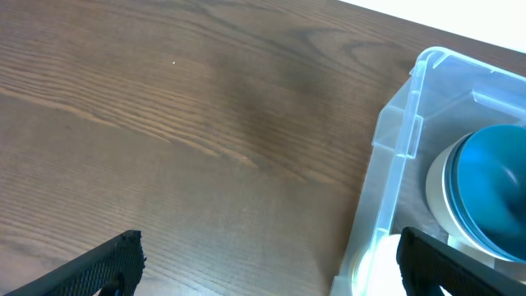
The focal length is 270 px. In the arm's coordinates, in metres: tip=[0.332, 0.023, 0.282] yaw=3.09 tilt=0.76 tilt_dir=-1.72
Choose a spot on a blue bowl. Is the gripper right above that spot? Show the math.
Blue bowl: at (488, 159)
Where the gripper would land: (243, 233)
Error right in the image: about 0.345 m
Error up in the image: about 0.103 m
Image right, in the arm's axes = (cos(yaw), sin(yaw)) = (cos(3.09), sin(3.09)) = (-0.999, 0.052)
Image up, in the arm's axes = (-sin(yaw), cos(yaw)) = (-0.052, -0.999)
Move = error right * image right + error up * image up = 0.345 * (-0.999, 0.052) + 0.103 * (-0.052, -0.999) = (-0.350, -0.085) m
New position = tip + move = (0.332, 0.023) + (-0.350, -0.085) = (-0.018, -0.062) m
Length of the move = sqrt((-0.350)^2 + (-0.085)^2) = 0.360 m
Lined up (within 0.02 m)? 0.360 >= 0.02, so no
